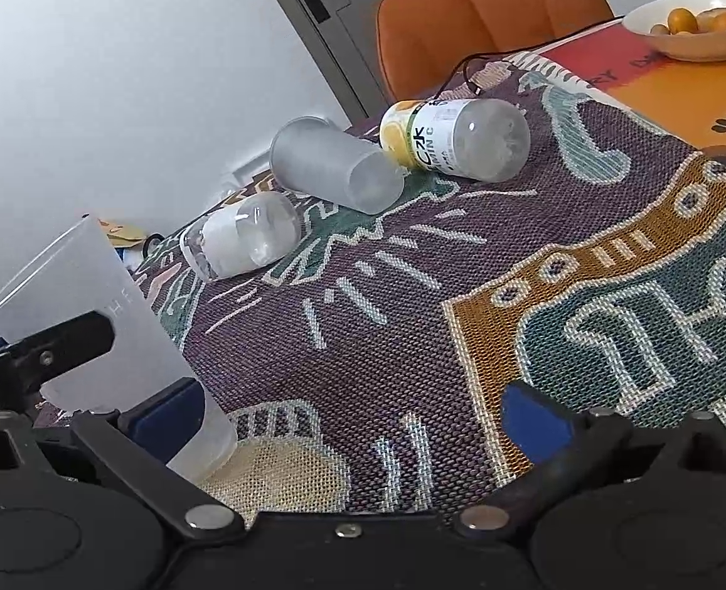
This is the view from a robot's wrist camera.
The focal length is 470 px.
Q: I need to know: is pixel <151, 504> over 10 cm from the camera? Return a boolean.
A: False
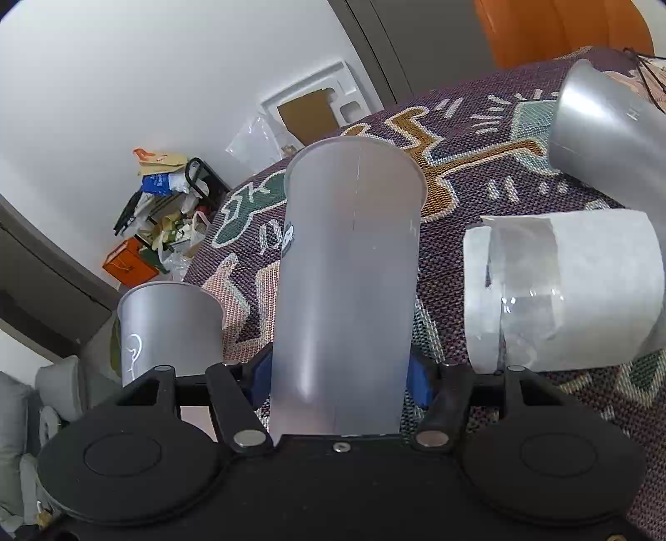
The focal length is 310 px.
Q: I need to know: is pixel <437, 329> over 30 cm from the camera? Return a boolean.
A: False
